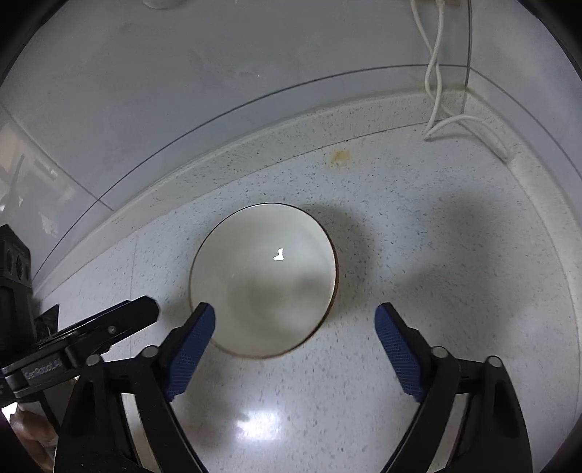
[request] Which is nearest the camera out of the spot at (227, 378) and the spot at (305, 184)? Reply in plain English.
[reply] Closer: the spot at (227, 378)
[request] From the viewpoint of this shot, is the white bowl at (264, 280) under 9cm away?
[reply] nope
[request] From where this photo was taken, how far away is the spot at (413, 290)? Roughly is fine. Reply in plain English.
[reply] 18cm.
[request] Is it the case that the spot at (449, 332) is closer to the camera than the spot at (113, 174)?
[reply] yep
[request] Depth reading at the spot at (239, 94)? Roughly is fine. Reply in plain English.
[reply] Around 21cm.
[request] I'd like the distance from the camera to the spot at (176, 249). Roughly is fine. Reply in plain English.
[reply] The depth is 28cm.
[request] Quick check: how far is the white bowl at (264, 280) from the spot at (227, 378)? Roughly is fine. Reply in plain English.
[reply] Roughly 11cm.
